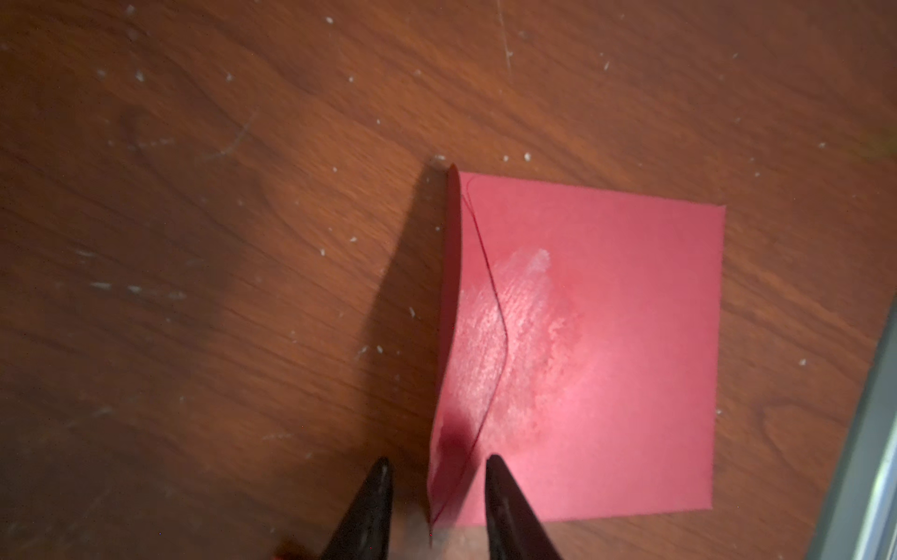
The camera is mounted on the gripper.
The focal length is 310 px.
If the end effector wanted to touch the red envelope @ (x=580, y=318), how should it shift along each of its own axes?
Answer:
Right 0.047 m, up 0.032 m, forward 0.029 m.
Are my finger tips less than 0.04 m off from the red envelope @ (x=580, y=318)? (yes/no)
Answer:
No.
